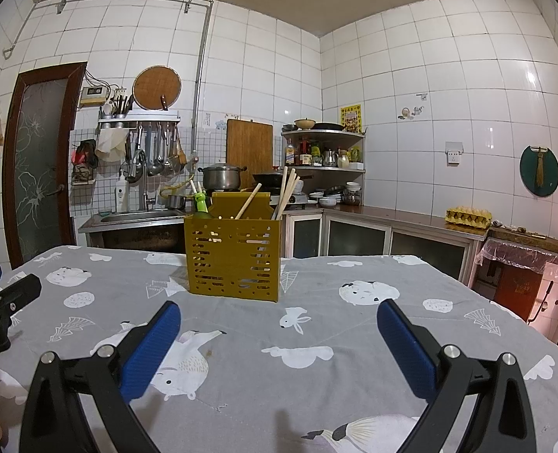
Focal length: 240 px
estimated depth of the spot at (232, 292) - 37 centimetres
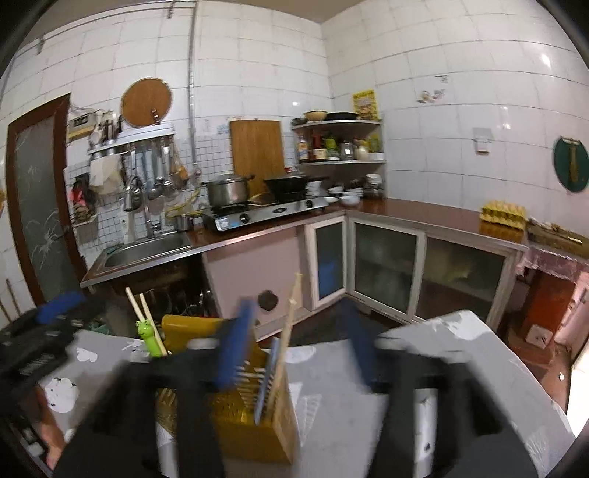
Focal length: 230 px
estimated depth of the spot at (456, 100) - 101 centimetres
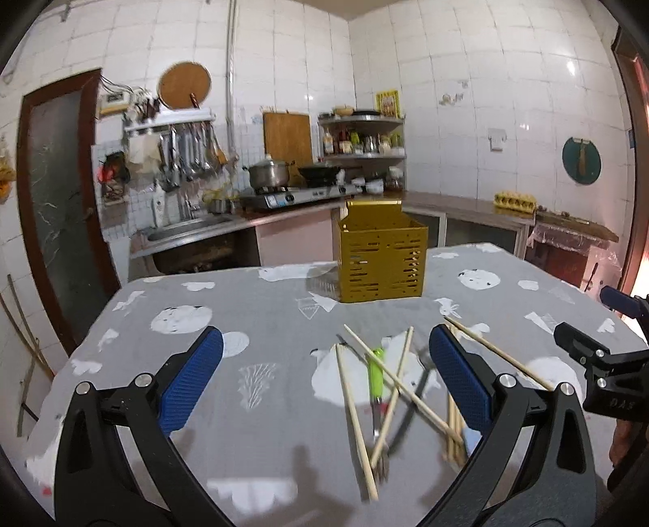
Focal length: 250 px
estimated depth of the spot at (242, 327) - 37 centimetres
